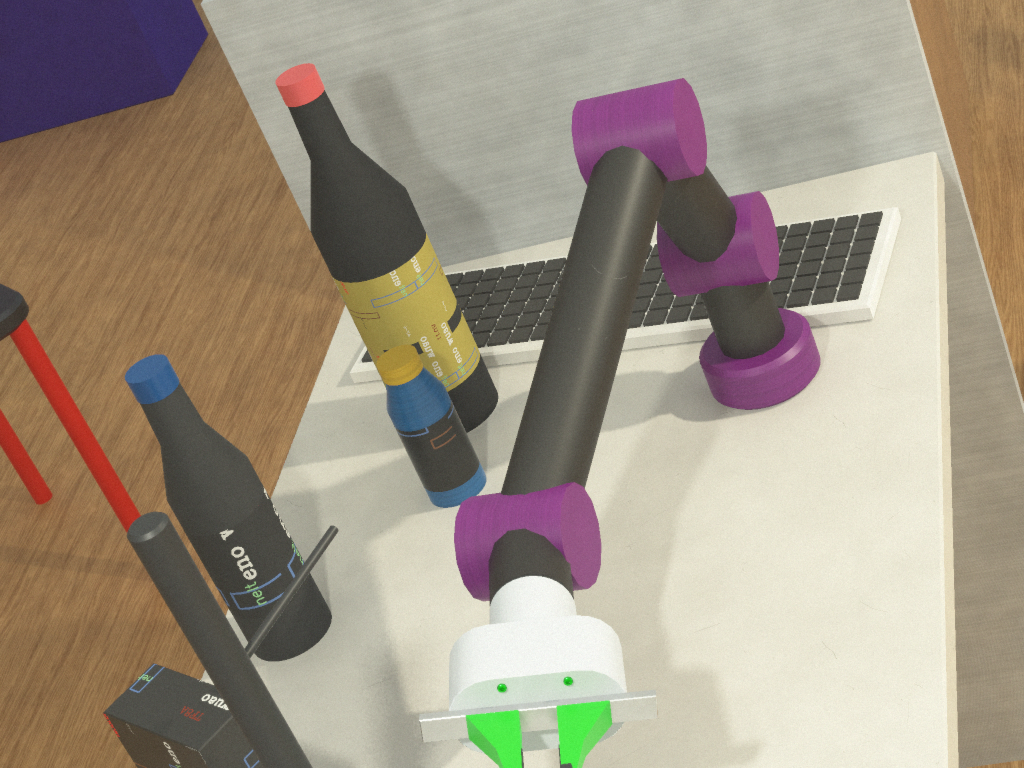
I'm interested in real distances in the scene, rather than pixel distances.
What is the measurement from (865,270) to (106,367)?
2.112 metres

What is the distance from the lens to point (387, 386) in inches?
57.52

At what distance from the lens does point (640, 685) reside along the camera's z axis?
127.3cm

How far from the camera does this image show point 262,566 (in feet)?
4.538

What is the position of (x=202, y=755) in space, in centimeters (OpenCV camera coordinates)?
(-16.2, 19.5, 109.6)

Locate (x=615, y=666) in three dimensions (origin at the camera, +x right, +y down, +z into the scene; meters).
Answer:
(0.054, 0.146, 1.079)

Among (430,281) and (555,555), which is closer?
(555,555)

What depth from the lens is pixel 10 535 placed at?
309.4cm

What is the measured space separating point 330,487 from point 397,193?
0.781 ft

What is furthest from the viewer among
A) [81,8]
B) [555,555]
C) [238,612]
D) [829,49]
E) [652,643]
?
[81,8]

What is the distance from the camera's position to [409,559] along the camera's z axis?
57.72 inches

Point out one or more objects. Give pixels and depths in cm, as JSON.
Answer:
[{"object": "bottle", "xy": [430, 429], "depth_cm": 146.3}]

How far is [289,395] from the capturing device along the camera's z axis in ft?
10.280

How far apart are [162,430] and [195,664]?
137.7 cm

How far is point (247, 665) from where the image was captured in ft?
3.289

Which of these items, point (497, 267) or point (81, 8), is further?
point (81, 8)

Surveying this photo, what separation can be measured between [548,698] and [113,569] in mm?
1934

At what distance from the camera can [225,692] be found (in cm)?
100.3
